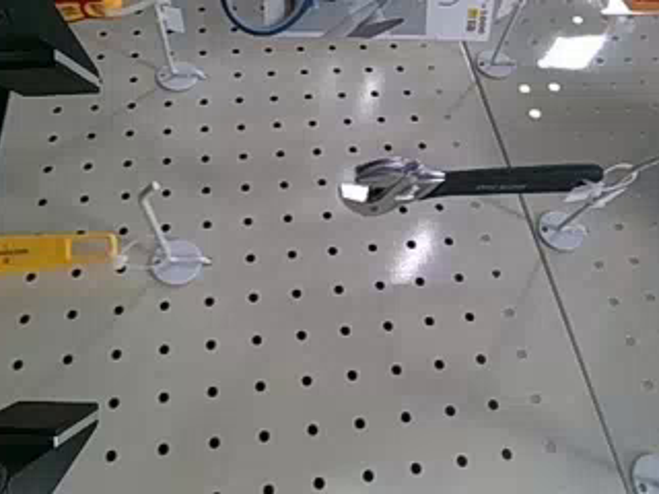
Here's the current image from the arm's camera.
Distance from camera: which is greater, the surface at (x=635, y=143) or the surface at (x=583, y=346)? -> the surface at (x=635, y=143)
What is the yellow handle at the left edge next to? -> It is next to a white hook on the pegboard.
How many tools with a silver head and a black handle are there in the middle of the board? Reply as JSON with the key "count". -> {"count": 1}
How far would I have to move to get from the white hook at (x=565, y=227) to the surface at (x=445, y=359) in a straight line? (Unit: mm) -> 145 millimeters
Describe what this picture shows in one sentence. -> A pale pegboard fitted with white hooks has tools tied to it, including a wrench with a black handle, and dark gripper fingers show at the left edge.
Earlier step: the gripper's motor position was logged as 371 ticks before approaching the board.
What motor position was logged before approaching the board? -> 371 ticks
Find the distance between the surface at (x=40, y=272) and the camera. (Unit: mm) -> 286 millimeters
